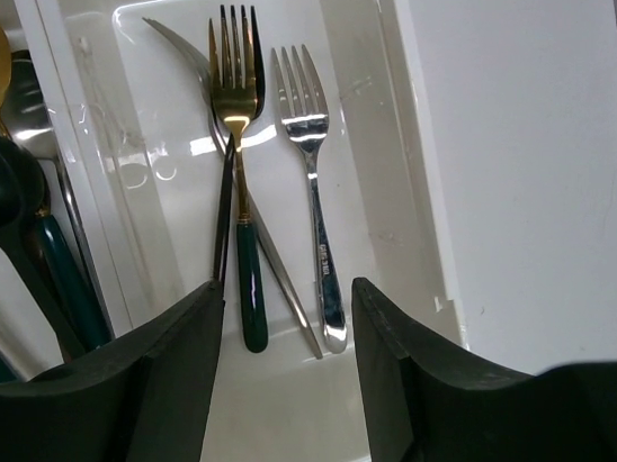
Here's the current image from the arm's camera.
How far away from the viewer does the surface at (452, 197) sit? [mm] Roughly is fine. Digits only.
303

How far away from the viewer does the surface at (331, 397) sit? [mm] Roughly is fine. Digits only.
292

How far away from the viewer does the surface at (608, 68) sit? [mm] Roughly is fine. Digits only.
318

How far away from the viewer does the surface at (237, 126) sit? [mm] Roughly is fine. Digits only.
249

